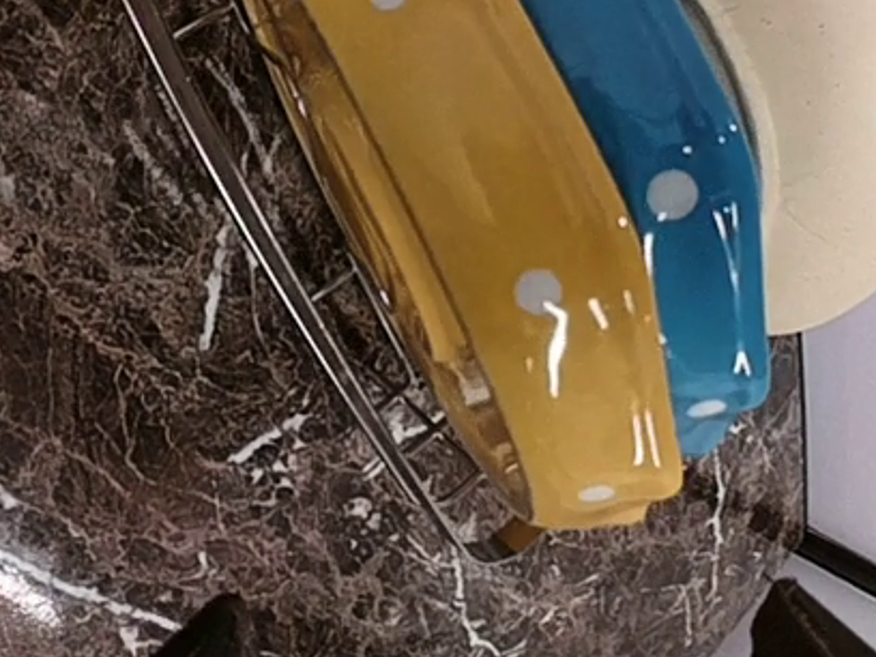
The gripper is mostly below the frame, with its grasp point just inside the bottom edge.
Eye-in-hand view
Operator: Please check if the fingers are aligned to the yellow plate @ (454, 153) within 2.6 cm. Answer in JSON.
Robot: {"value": false}
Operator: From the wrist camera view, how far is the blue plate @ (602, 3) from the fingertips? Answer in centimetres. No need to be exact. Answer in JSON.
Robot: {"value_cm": 9}
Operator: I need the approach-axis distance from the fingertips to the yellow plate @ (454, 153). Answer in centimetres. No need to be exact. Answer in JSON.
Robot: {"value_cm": 3}
